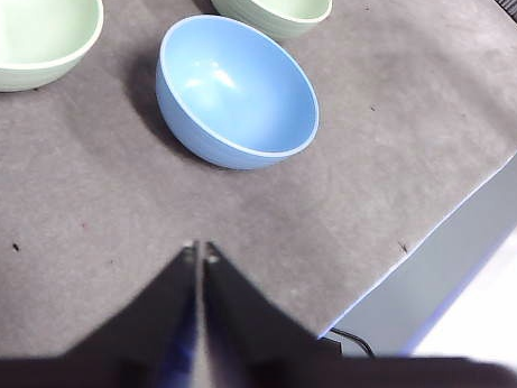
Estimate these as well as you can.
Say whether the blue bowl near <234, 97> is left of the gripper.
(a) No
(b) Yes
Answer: (a) No
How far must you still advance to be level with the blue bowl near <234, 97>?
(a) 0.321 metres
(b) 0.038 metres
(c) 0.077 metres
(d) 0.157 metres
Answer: (a) 0.321 metres
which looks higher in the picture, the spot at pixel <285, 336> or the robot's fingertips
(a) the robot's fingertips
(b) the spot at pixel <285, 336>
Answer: (a) the robot's fingertips
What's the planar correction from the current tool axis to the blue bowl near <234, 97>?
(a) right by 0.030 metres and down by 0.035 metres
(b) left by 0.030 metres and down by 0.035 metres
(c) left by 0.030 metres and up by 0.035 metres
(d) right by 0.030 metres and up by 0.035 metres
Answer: (a) right by 0.030 metres and down by 0.035 metres
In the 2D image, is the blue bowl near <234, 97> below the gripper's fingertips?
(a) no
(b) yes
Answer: (a) no
